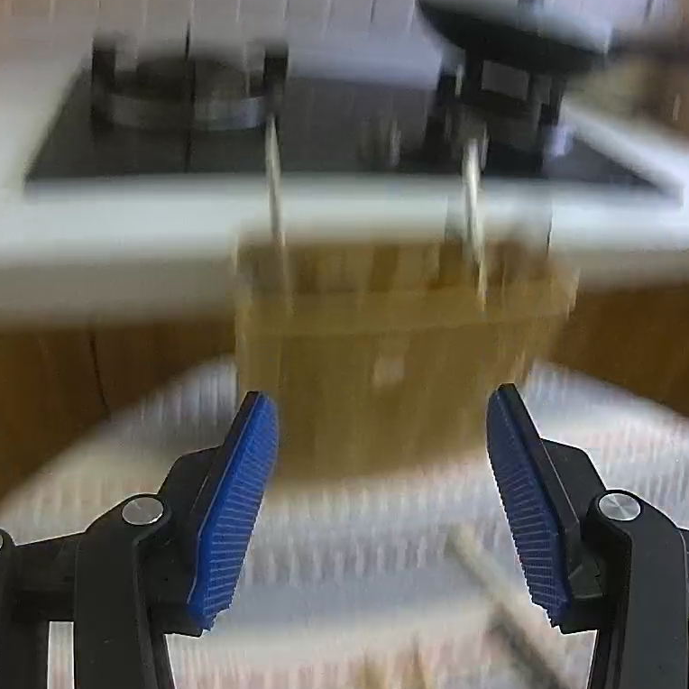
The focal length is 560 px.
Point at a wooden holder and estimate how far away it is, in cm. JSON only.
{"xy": [397, 341], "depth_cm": 26.9}
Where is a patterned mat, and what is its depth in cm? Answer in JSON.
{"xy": [330, 562], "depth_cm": 28.6}
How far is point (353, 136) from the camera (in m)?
0.56
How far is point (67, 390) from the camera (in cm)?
36.6
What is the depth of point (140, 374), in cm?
38.8
